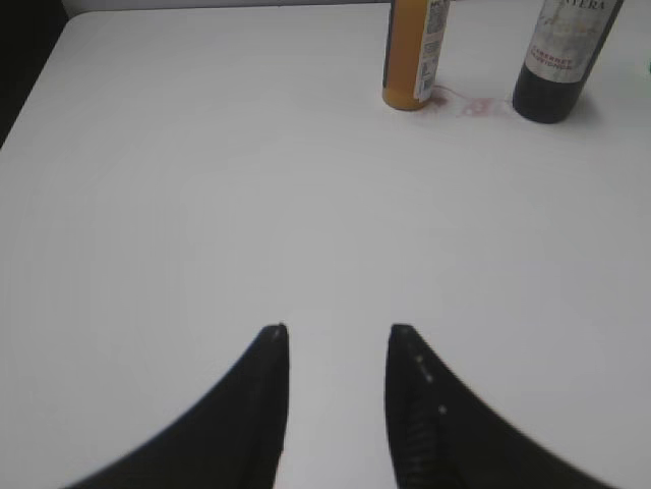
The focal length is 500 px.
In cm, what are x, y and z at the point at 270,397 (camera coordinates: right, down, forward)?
(-1.1, 3.1, 9.2)

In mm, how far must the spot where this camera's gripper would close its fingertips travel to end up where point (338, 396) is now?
209

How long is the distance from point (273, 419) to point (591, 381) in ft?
0.969

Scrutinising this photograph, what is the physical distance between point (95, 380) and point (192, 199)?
16.2cm

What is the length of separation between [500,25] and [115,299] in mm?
529

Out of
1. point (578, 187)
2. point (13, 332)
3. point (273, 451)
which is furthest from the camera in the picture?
point (578, 187)

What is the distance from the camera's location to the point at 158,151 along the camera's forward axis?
461 mm

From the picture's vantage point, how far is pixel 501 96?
1.705ft

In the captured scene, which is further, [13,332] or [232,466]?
[13,332]

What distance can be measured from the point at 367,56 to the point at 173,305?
1.179ft

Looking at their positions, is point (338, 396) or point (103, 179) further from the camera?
point (103, 179)

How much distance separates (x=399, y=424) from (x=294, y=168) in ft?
1.185

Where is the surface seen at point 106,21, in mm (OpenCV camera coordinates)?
(-269, -250, 610)

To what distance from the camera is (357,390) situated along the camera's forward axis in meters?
0.318

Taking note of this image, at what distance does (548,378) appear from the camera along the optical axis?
32.4 centimetres

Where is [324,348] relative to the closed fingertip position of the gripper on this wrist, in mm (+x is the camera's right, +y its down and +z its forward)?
(-5, 48, 215)

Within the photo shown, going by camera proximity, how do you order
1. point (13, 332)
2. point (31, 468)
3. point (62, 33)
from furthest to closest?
1. point (62, 33)
2. point (13, 332)
3. point (31, 468)

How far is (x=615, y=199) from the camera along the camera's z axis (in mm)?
426

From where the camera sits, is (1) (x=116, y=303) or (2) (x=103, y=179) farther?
(2) (x=103, y=179)

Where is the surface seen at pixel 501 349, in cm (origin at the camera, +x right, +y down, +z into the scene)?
(11.6, 8.1, 33.6)

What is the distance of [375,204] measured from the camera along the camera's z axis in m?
0.421

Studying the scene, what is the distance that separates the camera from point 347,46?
579mm

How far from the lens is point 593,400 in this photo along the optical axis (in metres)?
0.315

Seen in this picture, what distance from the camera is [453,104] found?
0.510 m

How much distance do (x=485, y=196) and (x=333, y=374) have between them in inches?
8.15

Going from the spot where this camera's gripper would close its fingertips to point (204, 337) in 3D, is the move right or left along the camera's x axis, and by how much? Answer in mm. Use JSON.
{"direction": "left", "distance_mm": 86}

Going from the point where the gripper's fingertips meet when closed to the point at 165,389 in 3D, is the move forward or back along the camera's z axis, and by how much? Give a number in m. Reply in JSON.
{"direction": "forward", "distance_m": 0.197}
